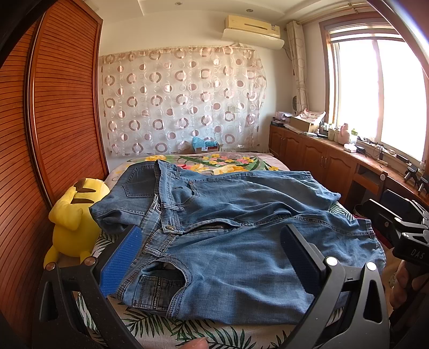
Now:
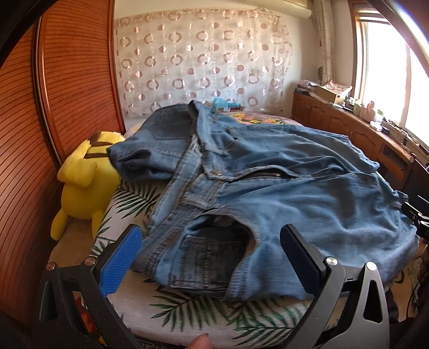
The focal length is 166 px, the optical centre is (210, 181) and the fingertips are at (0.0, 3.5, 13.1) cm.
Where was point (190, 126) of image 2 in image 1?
[154, 184]
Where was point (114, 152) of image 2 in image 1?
[94, 211]
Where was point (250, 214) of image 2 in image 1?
[184, 262]
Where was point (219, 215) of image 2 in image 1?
[165, 262]
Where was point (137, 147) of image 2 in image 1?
[112, 207]
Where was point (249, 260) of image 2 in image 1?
[184, 293]
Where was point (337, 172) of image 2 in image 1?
[283, 216]
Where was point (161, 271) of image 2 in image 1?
[126, 297]
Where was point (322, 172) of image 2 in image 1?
[266, 218]
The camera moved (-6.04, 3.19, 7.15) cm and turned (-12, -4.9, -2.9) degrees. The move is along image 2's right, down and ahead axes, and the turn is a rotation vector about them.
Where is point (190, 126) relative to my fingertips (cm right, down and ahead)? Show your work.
Match in image 1: (154, 184)
Lens distortion: too large to triangulate
Estimated depth ≈ 33.8 cm
Right of the camera ≈ -4.2 cm
Down from the camera ≈ -11.6 cm
Offset = (right, down, depth) − fingertips = (-4.2, -11.6, 33.8) − (0.0, 3.5, 13.1) = (-4.2, -15.1, 20.7) cm
Between the fingers? no
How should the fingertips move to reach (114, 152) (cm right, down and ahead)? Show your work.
Match in image 1: (94, 211)
Lens distortion: too large to triangulate
Estimated depth ≈ 21.6 cm
Right of the camera ≈ -14.4 cm
Down from the camera ≈ -4.3 cm
Offset = (right, down, depth) − fingertips = (-14.4, -4.3, 21.6) − (0.0, 3.5, 13.1) = (-14.4, -7.8, 8.5) cm
Between the fingers? no
